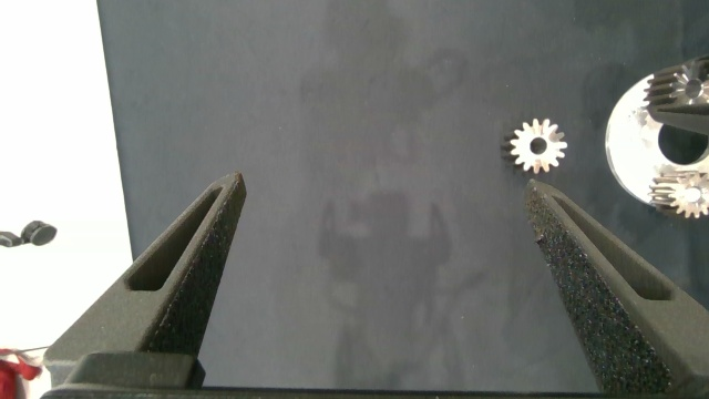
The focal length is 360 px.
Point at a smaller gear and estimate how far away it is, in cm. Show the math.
Position in the image: (537, 144)
Edges: (515, 158), (561, 133)
Apparent size = sqrt((561 - 515)^2 + (158 - 133)^2) = 52 px
True size ≈ 4.7 cm
Distance from the camera = focal length * true size / apparent size = 360 * 4.7 / 52 = 32.5 cm
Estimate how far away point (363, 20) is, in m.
0.370
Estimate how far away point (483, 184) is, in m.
0.369
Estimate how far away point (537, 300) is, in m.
0.371
